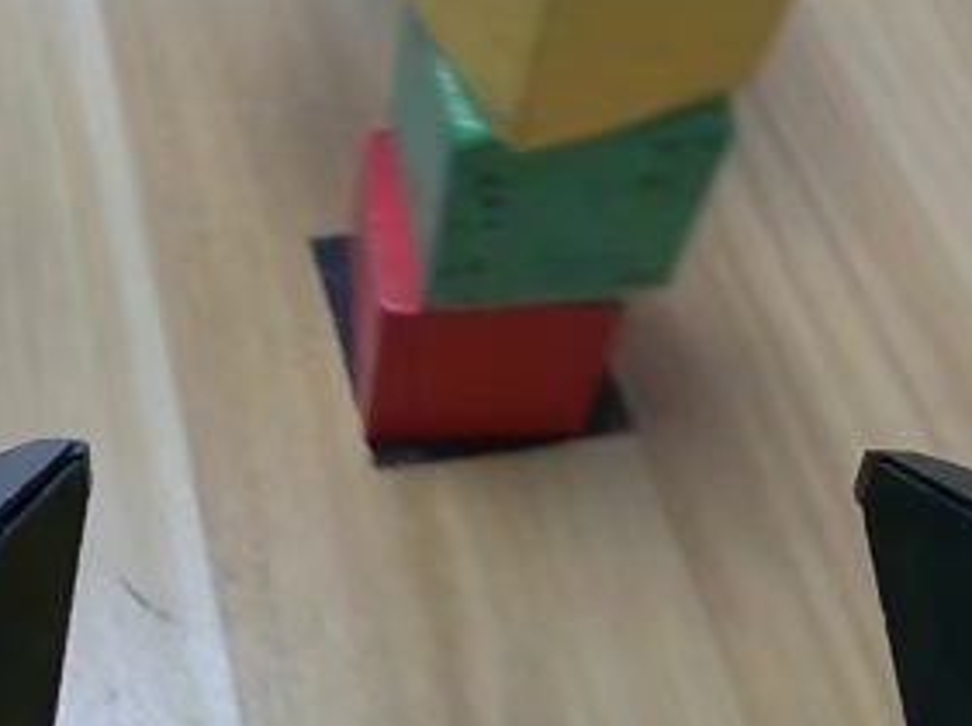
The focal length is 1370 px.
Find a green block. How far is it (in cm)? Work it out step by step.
Location: (582, 219)
Edges: (400, 156), (687, 233)
Span in pixels = √((687 − 400)² + (233 − 156)²) = 297 px
True span ≈ 4.3 cm
Depth = focal length × true span / span in pixels = 1370 × 4.3 / 297 = 19.8 cm
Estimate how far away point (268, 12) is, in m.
0.291
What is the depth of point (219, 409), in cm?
23.8
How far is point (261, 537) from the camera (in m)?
0.226
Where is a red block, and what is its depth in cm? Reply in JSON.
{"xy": [468, 375], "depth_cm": 22.0}
